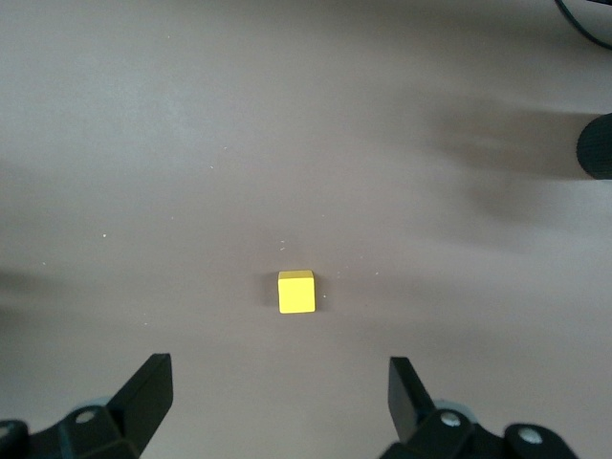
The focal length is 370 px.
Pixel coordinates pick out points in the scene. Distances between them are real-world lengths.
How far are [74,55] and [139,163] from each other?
0.570 feet

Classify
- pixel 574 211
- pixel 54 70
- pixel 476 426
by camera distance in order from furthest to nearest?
pixel 574 211, pixel 54 70, pixel 476 426

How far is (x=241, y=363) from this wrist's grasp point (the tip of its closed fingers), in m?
0.453

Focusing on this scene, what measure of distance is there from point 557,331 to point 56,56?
86.1 centimetres

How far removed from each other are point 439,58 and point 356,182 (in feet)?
0.703

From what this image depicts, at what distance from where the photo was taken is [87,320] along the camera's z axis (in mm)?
568

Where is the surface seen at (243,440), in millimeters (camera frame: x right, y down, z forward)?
(-106, 340, 596)

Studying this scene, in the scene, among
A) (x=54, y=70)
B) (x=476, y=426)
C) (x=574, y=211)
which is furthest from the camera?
(x=574, y=211)

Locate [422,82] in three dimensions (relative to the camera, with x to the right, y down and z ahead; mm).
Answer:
(166, -216, 536)

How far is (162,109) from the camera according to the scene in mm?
534

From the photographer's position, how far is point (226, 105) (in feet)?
1.756

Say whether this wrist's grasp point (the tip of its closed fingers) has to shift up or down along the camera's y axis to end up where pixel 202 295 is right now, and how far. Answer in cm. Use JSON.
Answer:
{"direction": "down", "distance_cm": 3.9}

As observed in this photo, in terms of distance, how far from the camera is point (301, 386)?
1.928 feet

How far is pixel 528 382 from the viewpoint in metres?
0.594

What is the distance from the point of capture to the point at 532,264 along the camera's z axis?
0.571m

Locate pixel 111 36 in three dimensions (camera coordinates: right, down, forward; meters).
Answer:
(-0.280, -0.277, 0.522)

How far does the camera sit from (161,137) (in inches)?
21.21

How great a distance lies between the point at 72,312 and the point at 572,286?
0.781 m

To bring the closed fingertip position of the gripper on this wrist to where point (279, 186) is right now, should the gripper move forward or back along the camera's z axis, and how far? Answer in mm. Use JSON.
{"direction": "forward", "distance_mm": 387}

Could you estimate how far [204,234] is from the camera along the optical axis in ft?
1.826

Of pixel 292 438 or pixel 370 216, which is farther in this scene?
pixel 292 438

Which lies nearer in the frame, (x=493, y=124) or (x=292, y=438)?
(x=493, y=124)

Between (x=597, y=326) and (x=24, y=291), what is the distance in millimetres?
898

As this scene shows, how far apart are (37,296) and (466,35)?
2.459ft

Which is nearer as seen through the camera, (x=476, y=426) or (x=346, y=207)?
(x=476, y=426)

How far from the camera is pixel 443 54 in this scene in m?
0.532

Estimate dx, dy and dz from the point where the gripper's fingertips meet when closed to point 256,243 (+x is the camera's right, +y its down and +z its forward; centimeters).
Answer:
(-6.7, -4.1, 39.6)
